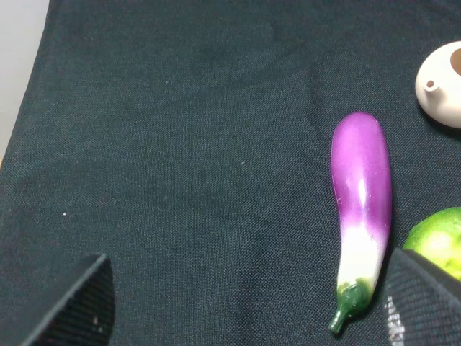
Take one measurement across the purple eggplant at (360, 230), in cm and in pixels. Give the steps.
Physical size ≈ 17.8 cm
Opposite edges: (360, 312), (361, 113)
Size in pixels = √((361 − 360)² + (312 − 113)²) = 199 px
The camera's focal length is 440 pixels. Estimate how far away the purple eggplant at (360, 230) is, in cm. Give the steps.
Distance from the camera = focal length × physical size ÷ size in pixels = 440 × 17.8 ÷ 199 = 39.4 cm
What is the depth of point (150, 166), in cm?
42.2
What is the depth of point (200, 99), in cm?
46.5
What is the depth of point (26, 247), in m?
0.381
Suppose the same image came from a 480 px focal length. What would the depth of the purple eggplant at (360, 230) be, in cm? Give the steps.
Distance from the camera = focal length × physical size ÷ size in pixels = 480 × 17.8 ÷ 199 = 42.9 cm
